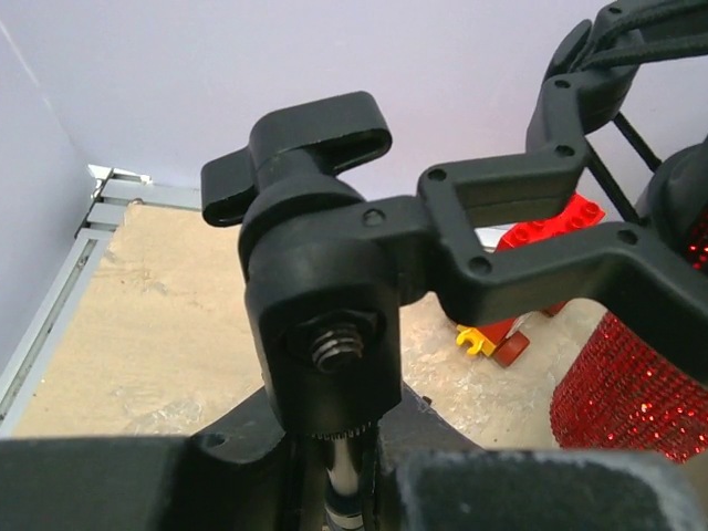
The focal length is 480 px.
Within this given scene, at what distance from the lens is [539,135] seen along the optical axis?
0.107m

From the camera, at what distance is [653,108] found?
31.7 cm

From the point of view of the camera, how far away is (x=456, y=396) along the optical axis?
338mm

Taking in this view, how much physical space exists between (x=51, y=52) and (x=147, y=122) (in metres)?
0.078

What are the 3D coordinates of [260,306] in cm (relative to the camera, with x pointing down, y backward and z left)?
(0.6, -7.1, 1.4)

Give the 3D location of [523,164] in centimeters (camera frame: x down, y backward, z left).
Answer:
(-2.1, -9.8, -3.5)

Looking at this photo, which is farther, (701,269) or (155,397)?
(155,397)

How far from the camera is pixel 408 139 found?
37.2cm

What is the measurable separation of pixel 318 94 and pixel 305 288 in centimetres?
31.0

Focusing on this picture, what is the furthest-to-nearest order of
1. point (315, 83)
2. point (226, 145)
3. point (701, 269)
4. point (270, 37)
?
point (226, 145) > point (315, 83) > point (270, 37) > point (701, 269)

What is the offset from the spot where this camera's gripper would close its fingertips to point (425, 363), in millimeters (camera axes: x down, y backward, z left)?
(47, -203, -55)

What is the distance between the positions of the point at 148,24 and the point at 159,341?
22.2 cm

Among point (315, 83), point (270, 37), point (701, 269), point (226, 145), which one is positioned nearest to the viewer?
point (701, 269)

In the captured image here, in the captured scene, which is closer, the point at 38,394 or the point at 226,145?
the point at 38,394

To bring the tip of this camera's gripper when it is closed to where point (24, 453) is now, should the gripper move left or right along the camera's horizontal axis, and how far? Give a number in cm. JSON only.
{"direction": "left", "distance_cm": 2.1}

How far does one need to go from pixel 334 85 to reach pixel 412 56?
0.060 meters

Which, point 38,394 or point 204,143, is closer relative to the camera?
point 38,394

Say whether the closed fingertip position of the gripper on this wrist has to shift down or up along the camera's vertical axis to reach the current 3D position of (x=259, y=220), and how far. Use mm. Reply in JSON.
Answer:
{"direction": "up", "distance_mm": 33}

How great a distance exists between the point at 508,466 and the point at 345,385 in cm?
4.9

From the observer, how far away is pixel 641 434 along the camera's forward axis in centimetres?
14.0

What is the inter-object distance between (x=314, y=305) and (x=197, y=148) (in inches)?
15.14

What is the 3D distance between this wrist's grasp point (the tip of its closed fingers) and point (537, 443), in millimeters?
236

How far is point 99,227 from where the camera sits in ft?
1.411

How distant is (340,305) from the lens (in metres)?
0.073

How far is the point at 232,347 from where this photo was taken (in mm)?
355

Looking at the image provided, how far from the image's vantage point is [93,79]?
1.217 feet

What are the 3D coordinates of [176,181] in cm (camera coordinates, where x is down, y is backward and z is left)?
(-7.9, -45.5, 16.7)
